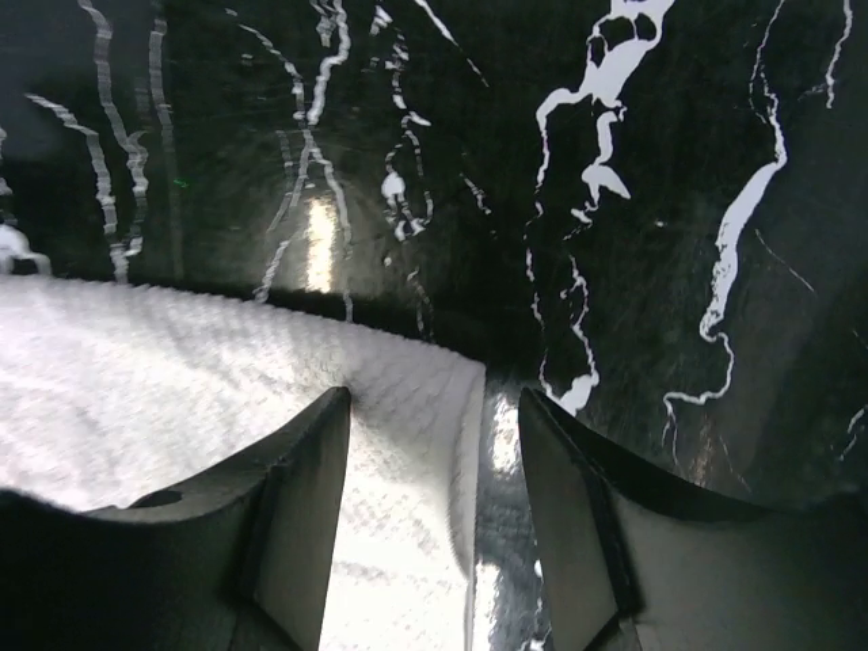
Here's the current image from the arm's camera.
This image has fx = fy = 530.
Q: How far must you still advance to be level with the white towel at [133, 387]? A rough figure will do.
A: 18 millimetres
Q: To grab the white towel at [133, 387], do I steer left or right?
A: left
